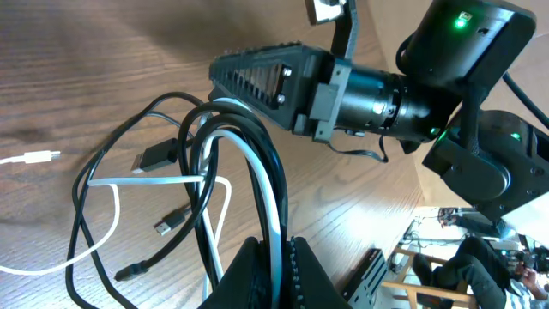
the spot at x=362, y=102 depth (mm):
224
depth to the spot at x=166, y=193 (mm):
340
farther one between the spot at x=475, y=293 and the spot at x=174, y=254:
spot at x=475, y=293
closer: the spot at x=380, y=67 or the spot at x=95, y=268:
spot at x=95, y=268
